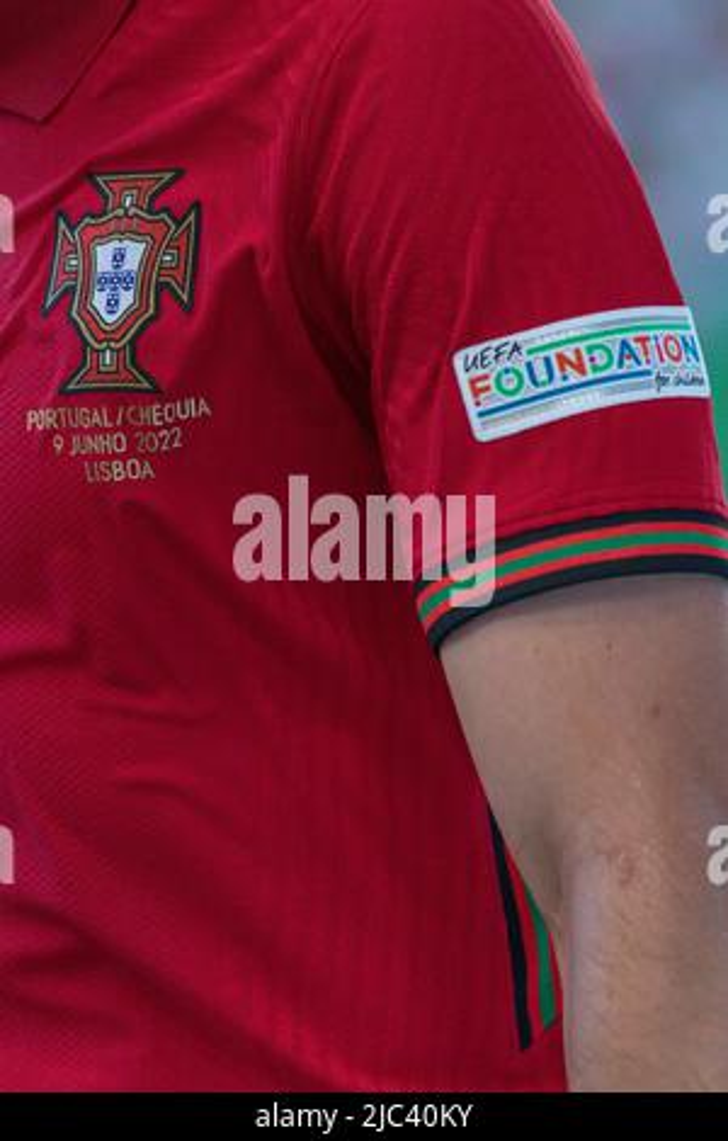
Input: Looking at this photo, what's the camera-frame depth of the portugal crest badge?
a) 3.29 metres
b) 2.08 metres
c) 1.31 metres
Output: c
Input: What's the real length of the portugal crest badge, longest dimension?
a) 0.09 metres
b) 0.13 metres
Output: a
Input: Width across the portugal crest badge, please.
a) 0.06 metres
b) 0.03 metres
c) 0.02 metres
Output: a
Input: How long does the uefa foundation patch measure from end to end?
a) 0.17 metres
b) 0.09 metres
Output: b
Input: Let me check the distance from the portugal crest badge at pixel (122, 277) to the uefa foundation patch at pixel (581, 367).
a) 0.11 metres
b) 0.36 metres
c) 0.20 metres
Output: c
